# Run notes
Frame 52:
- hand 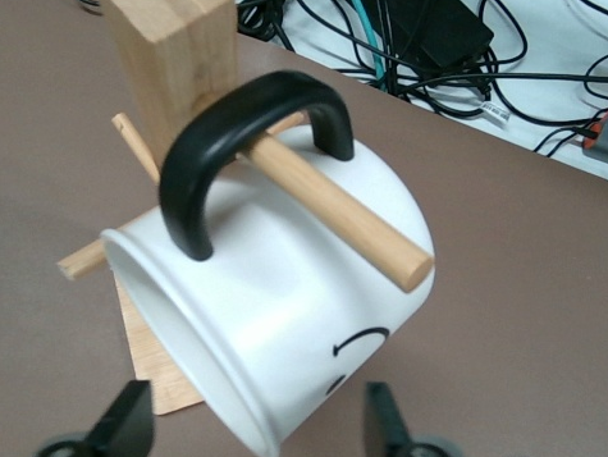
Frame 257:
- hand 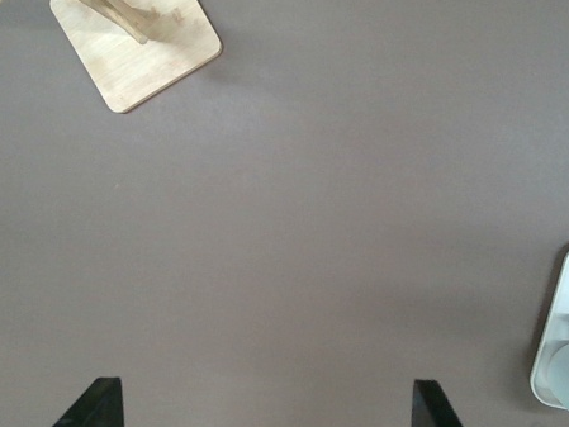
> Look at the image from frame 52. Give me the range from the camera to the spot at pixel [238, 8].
about 0.52 meters
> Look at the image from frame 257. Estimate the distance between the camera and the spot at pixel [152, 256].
about 0.64 meters
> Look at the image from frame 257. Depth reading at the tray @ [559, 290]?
about 0.60 meters
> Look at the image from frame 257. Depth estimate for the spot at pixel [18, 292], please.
about 0.66 meters
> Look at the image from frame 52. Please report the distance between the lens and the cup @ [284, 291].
about 0.14 meters
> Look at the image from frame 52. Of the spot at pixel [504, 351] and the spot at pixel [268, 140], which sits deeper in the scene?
the spot at pixel [504, 351]
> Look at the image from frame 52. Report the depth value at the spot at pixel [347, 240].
about 0.11 meters
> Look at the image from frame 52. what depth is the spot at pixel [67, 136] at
about 0.47 meters
